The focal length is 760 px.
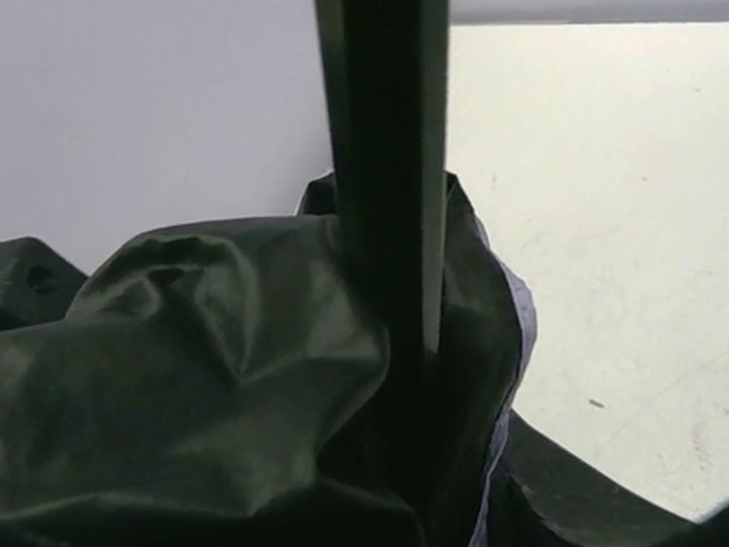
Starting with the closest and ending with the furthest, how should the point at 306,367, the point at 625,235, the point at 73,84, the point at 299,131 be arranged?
the point at 306,367 < the point at 625,235 < the point at 73,84 < the point at 299,131

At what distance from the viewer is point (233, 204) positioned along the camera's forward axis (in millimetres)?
823

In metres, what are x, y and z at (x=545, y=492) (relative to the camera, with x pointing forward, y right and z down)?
(0.082, 0.020, 0.024)

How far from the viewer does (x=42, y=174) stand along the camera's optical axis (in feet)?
2.26

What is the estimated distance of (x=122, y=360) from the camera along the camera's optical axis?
7.3 cm

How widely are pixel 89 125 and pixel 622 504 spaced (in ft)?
2.33

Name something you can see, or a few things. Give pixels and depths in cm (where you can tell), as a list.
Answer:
- black underside fabric [172,372]: 7.2 cm
- shaft [379,112]

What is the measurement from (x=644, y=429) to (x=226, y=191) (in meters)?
0.49

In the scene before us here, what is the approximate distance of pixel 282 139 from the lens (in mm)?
846

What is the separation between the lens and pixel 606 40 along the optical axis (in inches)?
28.39

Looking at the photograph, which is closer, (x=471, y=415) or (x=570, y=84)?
(x=471, y=415)

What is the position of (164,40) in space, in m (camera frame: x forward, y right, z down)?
(0.738, -0.195, -0.226)

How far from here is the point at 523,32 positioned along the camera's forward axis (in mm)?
804

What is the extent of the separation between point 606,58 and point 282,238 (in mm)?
705

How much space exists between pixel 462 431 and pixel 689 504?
0.46 m

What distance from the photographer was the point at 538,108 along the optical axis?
2.404ft

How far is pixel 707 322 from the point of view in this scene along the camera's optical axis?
0.52 meters
